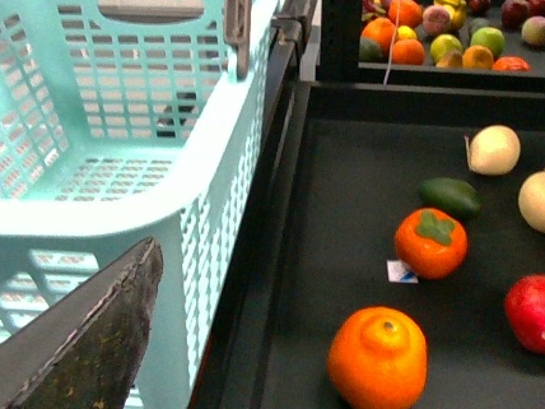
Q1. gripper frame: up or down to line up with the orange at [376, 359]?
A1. down

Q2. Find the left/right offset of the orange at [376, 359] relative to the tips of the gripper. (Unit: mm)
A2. right 44

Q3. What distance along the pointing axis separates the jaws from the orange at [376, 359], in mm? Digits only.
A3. 225

